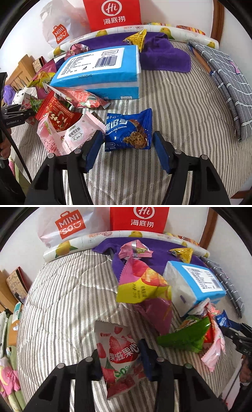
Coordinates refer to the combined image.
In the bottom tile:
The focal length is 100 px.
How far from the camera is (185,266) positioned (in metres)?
0.133

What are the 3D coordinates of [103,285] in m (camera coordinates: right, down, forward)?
(-0.040, -0.059, 0.175)

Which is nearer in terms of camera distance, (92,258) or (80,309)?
(80,309)

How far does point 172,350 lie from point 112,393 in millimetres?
100

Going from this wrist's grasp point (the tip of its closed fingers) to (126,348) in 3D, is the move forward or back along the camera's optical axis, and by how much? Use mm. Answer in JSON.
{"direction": "back", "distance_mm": 40}

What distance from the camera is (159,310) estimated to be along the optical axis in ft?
0.333

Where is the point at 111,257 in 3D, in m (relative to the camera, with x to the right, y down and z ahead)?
(-0.034, -0.159, 0.226)

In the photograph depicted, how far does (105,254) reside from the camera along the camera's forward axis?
0.239 metres

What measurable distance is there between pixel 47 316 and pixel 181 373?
0.211 metres

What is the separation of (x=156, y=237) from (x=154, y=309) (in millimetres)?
343

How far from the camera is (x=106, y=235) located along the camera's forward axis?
22.5 centimetres

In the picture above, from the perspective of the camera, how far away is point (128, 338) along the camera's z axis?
0.099 metres

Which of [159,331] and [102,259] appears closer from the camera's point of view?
[159,331]

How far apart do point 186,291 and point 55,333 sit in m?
0.216

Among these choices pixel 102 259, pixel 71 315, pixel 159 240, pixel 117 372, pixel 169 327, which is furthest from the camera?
pixel 159 240

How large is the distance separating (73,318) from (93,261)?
0.171m

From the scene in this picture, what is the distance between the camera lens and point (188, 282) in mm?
114

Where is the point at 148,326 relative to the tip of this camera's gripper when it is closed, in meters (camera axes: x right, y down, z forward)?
(0.036, -0.020, 0.010)

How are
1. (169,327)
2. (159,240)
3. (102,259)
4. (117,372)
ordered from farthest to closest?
(159,240) > (102,259) > (169,327) > (117,372)

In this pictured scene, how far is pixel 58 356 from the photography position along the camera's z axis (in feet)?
0.358

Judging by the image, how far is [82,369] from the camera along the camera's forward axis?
2.50 inches

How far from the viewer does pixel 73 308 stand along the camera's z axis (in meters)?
0.148

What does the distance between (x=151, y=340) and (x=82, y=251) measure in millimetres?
343

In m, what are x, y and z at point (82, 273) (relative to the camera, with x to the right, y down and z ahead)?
(-0.097, -0.099, 0.194)

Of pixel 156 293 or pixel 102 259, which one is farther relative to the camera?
pixel 102 259

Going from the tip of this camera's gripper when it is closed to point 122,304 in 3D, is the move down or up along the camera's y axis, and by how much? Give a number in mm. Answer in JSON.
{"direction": "up", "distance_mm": 54}

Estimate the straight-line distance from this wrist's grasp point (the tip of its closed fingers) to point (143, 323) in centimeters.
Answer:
4.0
